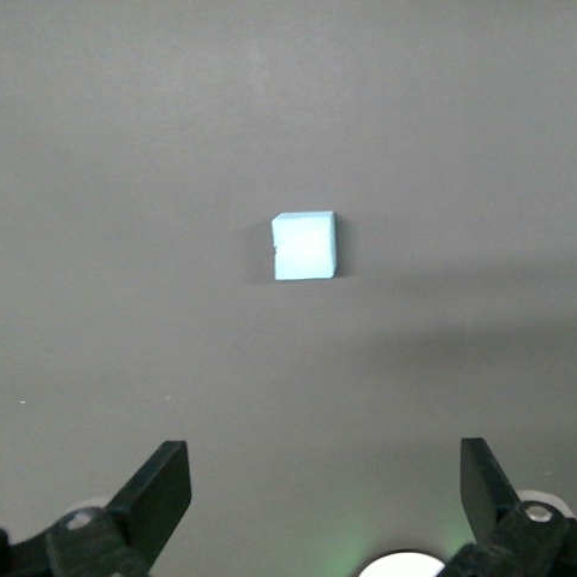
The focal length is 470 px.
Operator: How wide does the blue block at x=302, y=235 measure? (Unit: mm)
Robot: 61 mm.
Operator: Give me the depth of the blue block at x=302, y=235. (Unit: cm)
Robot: 46.9 cm.
